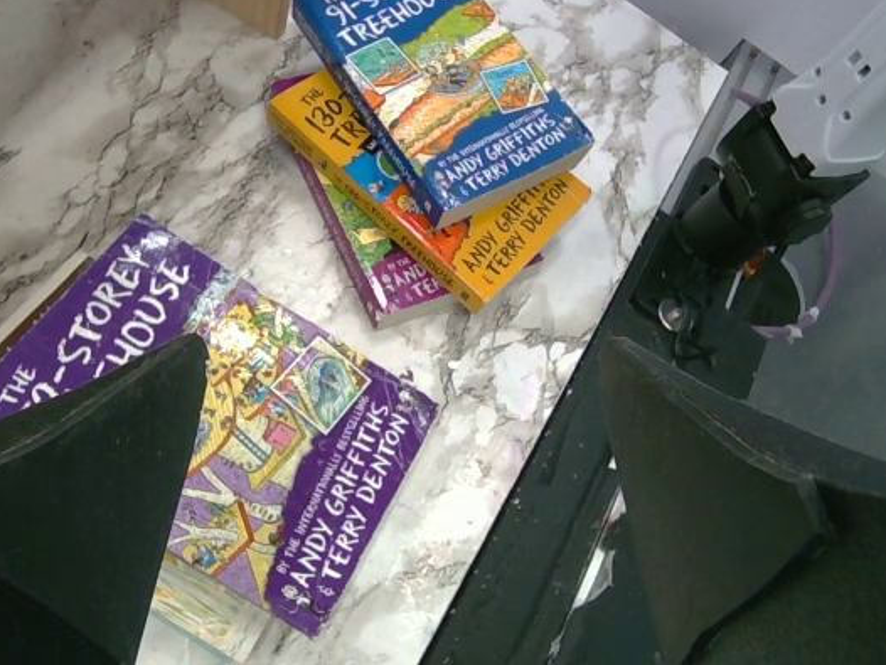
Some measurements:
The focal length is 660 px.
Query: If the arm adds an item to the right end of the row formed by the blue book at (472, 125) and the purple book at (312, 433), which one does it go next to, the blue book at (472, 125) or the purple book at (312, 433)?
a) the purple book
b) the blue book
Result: b)
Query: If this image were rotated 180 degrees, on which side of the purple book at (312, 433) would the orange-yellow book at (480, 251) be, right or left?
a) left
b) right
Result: a)
